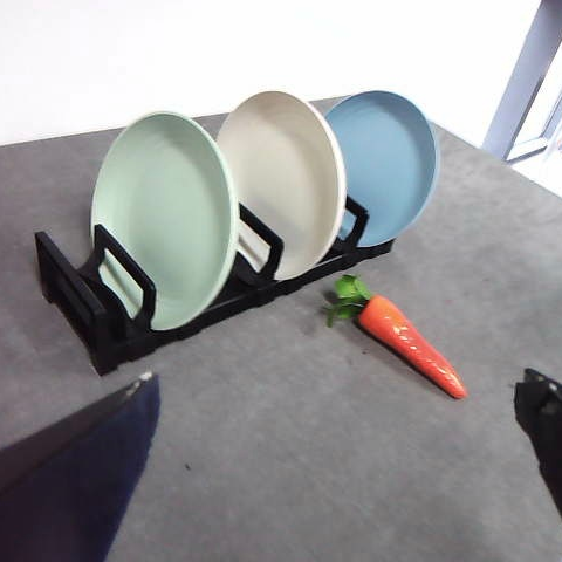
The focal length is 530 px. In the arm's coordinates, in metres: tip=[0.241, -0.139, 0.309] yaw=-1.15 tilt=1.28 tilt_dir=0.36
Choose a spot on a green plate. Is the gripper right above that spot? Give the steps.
Green plate: at (170, 216)
Spot straight below the gripper: below the picture
Gap right in the picture ≈ -0.132 m
Gap up in the picture ≈ 0.373 m
Picture right, in the arm's axes = (cos(yaw), sin(yaw)) = (cos(-1.15), sin(-1.15)) = (0.408, -0.913)
Picture up, in the arm's axes = (-sin(yaw), cos(yaw)) = (0.913, 0.408)
Move = gap right × picture right + gap up × picture up = -0.132 × (0.408, -0.913) + 0.373 × (0.913, 0.408) = (0.287, 0.273) m
Target = tip + move = (0.241, -0.139) + (0.287, 0.273) = (0.528, 0.134) m
Distance to move = √(0.287² + 0.273²) = 0.396 m
Lined up (within 0.02 m)? 0.396 ≥ 0.02, so no
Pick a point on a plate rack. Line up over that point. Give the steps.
Plate rack: at (88, 309)
Spot straight below the gripper: below the picture
Gap right in the picture ≈ -0.167 m
Gap up in the picture ≈ 0.249 m
Picture right, in the arm's axes = (cos(yaw), sin(yaw)) = (cos(-1.15), sin(-1.15)) = (0.408, -0.913)
Picture up, in the arm's axes = (-sin(yaw), cos(yaw)) = (0.913, 0.408)
Move = gap right × picture right + gap up × picture up = -0.167 × (0.408, -0.913) + 0.249 × (0.913, 0.408) = (0.159, 0.254) m
Target = tip + move = (0.241, -0.139) + (0.159, 0.254) = (0.400, 0.115) m
Distance to move = √(0.159² + 0.254²) = 0.300 m
Lined up before the move (within 0.02 m)? 0.300 ≥ 0.02, so no
